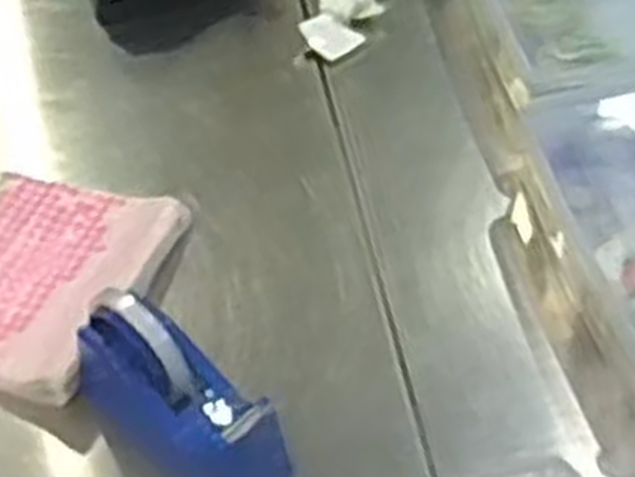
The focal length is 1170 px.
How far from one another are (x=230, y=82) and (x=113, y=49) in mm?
124

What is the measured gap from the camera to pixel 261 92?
1.154 metres

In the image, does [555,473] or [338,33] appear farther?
[338,33]

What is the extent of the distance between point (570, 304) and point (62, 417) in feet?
1.240

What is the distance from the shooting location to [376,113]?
101.2cm

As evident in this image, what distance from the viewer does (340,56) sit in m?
1.059

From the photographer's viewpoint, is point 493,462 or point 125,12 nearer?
point 493,462

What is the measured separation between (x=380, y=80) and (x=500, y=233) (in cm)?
20.9

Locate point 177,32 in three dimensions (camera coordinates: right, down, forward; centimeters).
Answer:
(-13.9, -20.3, 116.7)

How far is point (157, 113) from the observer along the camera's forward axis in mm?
1182

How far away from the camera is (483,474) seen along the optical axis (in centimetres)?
76.5

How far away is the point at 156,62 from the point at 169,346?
495mm

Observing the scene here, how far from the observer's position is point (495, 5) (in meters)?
1.041

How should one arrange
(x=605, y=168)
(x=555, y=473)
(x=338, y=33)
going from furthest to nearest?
(x=338, y=33)
(x=605, y=168)
(x=555, y=473)

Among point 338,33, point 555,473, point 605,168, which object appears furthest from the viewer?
point 338,33

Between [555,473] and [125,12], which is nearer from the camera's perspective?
[555,473]

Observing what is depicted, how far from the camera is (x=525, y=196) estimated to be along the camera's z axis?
2.964 feet

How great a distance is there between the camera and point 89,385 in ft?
2.610

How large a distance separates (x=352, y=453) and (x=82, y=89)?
550 mm

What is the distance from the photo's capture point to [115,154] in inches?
46.87

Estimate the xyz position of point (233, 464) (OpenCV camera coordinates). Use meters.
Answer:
(-0.055, 0.147, 0.755)

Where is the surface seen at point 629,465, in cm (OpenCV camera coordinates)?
(21.6, 15.7, 80.9)

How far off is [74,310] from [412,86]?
356 millimetres
